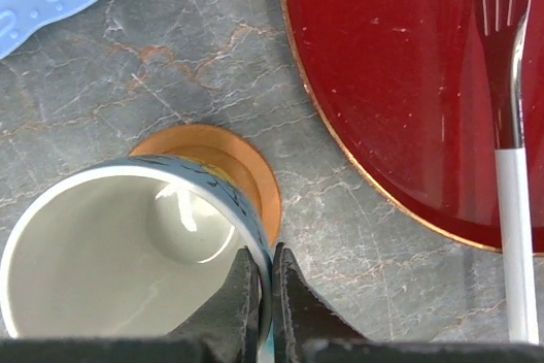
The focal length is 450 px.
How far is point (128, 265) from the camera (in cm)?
18.0
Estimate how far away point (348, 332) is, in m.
0.079
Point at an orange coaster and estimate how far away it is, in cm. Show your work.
Pixel: (203, 143)
Endpoints: (162, 131), (280, 205)
Size in pixels = sqrt((280 - 162)^2 + (205 - 131)^2) = 139 px
Actual size ≈ 7.3 cm
Depth = focal length * actual size / size in pixels = 450 * 7.3 / 139 = 23.6 cm
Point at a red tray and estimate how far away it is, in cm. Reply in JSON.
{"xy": [385, 45], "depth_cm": 23.3}
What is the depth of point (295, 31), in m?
0.210
